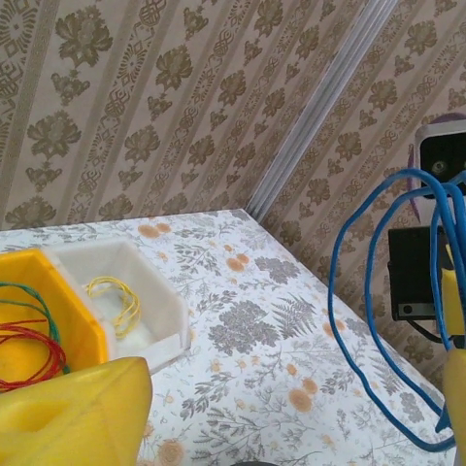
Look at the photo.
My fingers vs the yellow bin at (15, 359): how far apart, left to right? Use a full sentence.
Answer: Measured left/right from the fingertips, the yellow bin at (15, 359) sits 29 cm to the left.
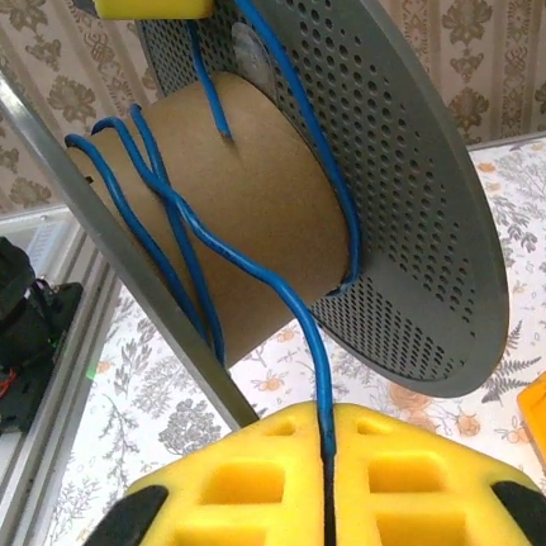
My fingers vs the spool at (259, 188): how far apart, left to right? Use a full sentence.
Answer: Measured left/right from the fingertips, the spool at (259, 188) sits 2 cm to the left.
